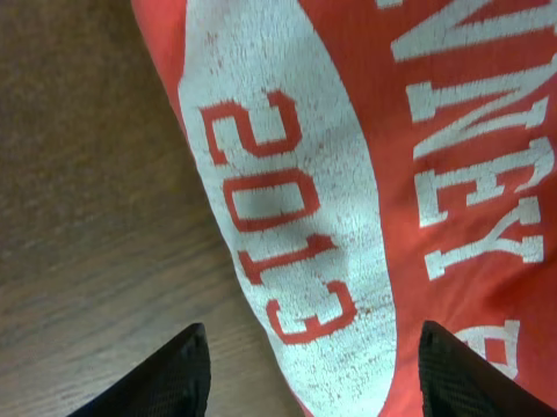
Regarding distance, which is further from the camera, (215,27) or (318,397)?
(318,397)

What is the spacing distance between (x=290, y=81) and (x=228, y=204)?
38 mm

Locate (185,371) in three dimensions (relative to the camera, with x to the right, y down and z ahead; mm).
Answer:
(-19, 34, 81)

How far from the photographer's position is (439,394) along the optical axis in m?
0.078

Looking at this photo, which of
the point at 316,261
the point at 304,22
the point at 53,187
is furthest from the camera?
the point at 53,187

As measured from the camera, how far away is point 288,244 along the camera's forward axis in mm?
111

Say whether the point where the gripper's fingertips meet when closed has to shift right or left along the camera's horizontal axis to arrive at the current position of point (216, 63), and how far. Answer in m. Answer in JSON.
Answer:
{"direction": "left", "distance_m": 0.024}

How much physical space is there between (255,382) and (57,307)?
7.8 centimetres

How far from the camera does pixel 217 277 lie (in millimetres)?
142

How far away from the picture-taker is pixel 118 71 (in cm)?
13.1

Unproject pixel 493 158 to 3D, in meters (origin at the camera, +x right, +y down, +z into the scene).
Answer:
(0.064, -0.015, 0.106)

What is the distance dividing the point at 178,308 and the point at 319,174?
0.078 m

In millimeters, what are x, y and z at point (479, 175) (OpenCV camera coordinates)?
(60, -10, 107)

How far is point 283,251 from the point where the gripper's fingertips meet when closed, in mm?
28

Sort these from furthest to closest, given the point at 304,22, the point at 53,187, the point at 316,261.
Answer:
the point at 53,187
the point at 316,261
the point at 304,22

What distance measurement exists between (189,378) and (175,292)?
6.3 centimetres

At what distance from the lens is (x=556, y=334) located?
0.117 metres

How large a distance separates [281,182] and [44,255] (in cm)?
9.4

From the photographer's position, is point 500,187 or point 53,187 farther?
point 53,187

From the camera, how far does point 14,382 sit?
150mm

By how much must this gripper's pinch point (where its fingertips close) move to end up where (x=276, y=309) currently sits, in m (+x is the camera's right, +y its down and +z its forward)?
(-0.009, -0.002, 0.023)

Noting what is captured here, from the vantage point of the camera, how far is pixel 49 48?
13.1cm

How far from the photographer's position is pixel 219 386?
0.149m

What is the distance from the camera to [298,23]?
0.092 m

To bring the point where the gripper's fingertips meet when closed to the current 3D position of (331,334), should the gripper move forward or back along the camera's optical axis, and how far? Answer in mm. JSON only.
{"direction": "forward", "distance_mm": 24}

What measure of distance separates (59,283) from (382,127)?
12.5 centimetres

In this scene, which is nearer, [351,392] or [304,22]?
[304,22]
